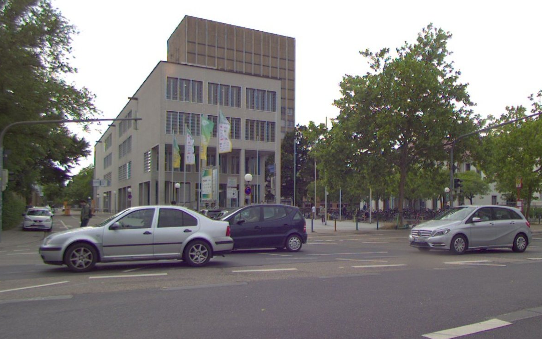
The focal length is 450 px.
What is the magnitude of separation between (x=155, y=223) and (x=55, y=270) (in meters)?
2.23

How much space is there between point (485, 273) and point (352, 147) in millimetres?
18927

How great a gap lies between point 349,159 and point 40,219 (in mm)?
20256

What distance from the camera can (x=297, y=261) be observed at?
11.0 meters

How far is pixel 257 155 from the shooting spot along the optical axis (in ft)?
231

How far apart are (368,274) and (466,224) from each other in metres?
6.41

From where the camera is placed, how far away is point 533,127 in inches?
1334

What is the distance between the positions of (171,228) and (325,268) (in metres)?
3.69

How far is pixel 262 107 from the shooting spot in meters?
64.7

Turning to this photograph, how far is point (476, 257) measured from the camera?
39.0 feet

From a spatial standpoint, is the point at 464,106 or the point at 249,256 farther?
the point at 464,106

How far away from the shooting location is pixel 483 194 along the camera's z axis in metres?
66.8

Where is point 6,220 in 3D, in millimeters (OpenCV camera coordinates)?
(-18987, 3561, 33699)

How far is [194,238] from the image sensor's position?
10.8 metres

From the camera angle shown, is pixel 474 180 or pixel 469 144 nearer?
pixel 469 144

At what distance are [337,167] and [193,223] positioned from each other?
17.7m

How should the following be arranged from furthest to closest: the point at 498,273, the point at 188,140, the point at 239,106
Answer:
the point at 239,106 → the point at 188,140 → the point at 498,273

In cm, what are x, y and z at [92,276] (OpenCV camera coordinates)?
(-345, 200, 890)

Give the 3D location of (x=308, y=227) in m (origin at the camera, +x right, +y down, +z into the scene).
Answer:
(1.28, 1.90, 15.19)

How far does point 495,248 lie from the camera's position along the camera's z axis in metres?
14.5

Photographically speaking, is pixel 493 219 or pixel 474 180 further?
pixel 474 180

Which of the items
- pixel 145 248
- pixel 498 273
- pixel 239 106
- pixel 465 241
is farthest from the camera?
pixel 239 106

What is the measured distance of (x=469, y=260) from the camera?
1114 centimetres
